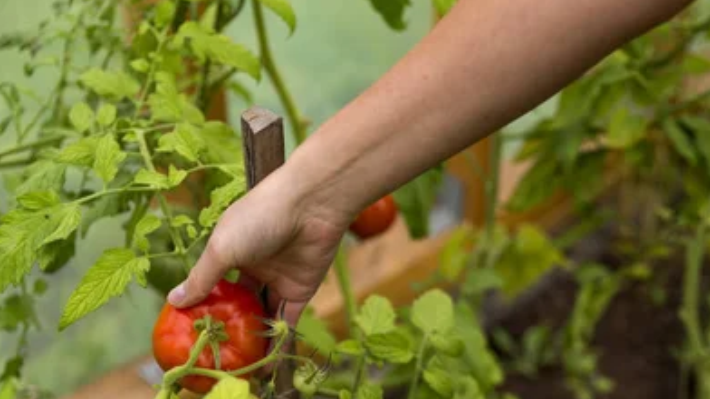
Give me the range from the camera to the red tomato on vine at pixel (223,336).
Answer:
The red tomato on vine at pixel (223,336) sits about 112.2 cm away.
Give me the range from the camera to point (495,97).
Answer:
Point (495,97) sits about 109.5 cm away.
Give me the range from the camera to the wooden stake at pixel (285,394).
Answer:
The wooden stake at pixel (285,394) sits about 120.1 cm away.
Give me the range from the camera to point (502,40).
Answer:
Point (502,40) sits about 107.0 cm away.
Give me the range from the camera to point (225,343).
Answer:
Point (225,343) sits about 114.1 cm away.
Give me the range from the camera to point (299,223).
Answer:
Point (299,223) sits about 113.3 cm away.
